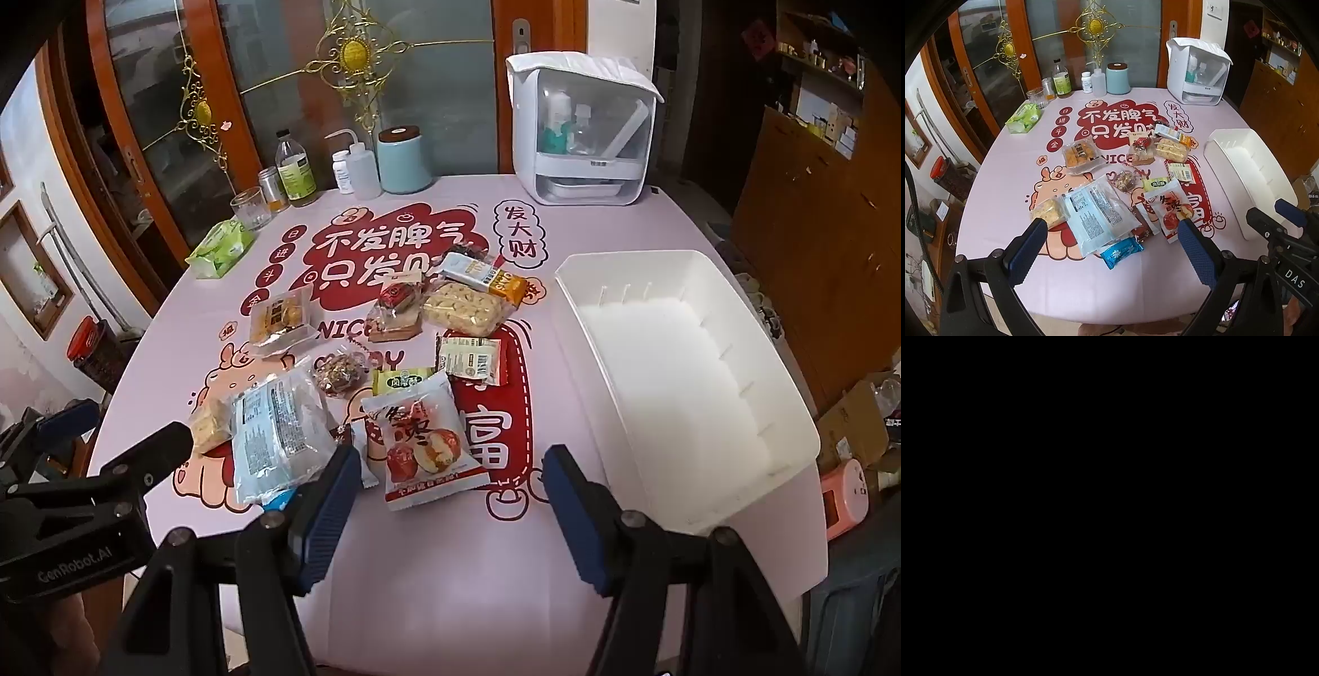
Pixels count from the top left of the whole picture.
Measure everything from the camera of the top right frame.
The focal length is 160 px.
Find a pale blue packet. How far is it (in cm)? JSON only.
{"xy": [1096, 209], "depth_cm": 30.7}
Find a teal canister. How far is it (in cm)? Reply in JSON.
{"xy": [1118, 79], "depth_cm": 57.4}
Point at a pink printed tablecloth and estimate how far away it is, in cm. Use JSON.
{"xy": [990, 196], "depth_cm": 36.7}
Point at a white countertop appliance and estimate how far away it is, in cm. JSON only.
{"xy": [1197, 69], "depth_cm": 46.6}
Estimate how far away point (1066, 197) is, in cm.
34.8
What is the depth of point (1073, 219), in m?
0.30
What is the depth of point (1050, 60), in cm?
57.4
